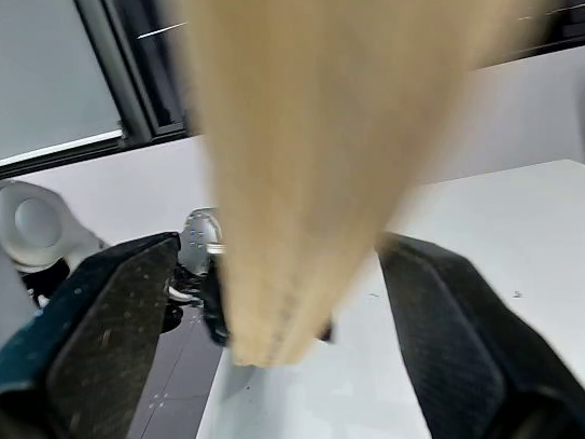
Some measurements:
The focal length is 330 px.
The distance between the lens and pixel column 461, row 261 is 71 millimetres.
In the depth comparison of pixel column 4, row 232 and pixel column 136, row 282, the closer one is pixel column 136, row 282.
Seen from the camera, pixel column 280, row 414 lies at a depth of 349 millimetres.
